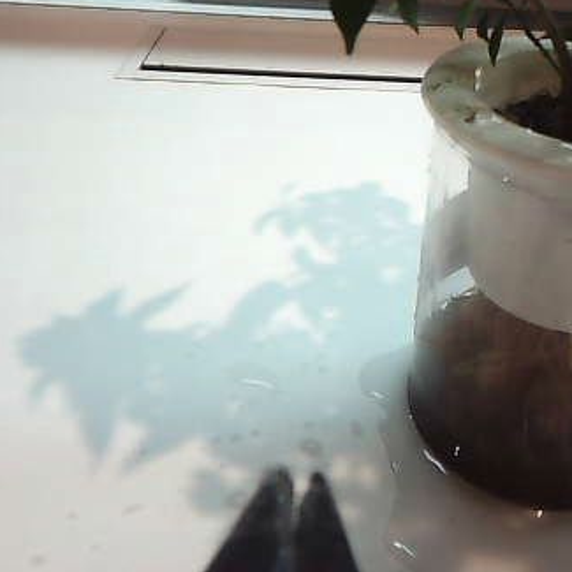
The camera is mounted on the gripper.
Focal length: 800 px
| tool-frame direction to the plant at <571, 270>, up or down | down |
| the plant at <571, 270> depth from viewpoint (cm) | 24.0 |
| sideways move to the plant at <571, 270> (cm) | right: 6.7 |
